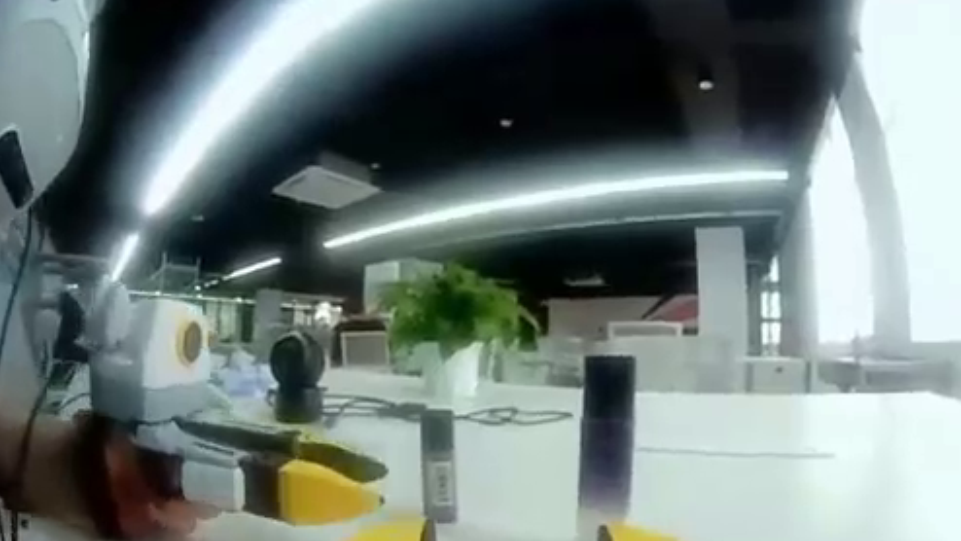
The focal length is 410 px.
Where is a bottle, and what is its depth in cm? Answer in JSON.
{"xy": [605, 427], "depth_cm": 21.8}
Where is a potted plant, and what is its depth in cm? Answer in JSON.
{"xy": [456, 316], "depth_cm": 89.2}
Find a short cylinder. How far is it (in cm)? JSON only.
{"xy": [440, 464], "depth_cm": 26.4}
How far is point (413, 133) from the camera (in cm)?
307.9
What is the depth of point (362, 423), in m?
0.593
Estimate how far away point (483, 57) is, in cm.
225.6
